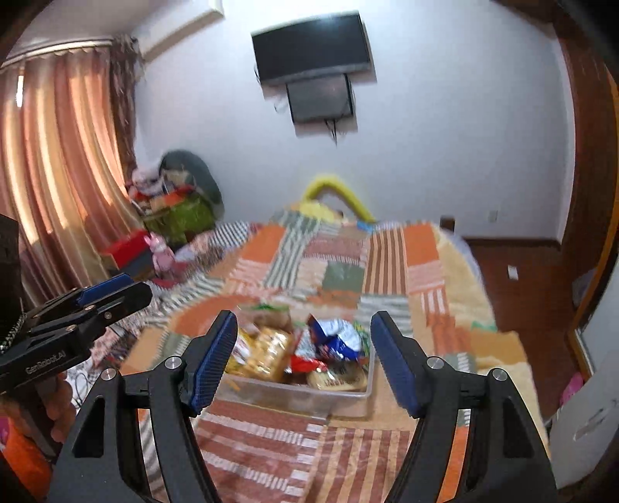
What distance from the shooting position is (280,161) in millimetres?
1605

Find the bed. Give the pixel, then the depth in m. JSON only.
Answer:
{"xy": [348, 252], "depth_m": 0.720}

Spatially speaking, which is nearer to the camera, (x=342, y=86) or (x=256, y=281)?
(x=256, y=281)

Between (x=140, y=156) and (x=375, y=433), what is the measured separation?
2.56m

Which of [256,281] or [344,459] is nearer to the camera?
[344,459]

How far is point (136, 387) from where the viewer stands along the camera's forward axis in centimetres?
6.3

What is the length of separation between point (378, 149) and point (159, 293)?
149.1 cm

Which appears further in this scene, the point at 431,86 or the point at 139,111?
the point at 139,111

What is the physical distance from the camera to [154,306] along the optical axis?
0.80 metres

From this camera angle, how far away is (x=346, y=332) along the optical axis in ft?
0.94

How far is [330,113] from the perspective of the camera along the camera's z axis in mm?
1286

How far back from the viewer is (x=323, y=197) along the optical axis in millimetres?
1655

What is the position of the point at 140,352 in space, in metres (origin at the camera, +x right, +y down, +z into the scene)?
(-0.404, 0.238, 0.460)

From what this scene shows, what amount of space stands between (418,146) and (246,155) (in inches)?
47.88

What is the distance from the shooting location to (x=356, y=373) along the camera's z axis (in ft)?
0.98

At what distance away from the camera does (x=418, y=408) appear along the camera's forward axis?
0.198ft

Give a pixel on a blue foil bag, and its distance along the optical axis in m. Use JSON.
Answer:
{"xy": [335, 339], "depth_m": 0.285}

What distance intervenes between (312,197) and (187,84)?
141.9cm

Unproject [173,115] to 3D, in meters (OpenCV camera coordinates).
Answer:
(-1.107, -1.205, 1.562)
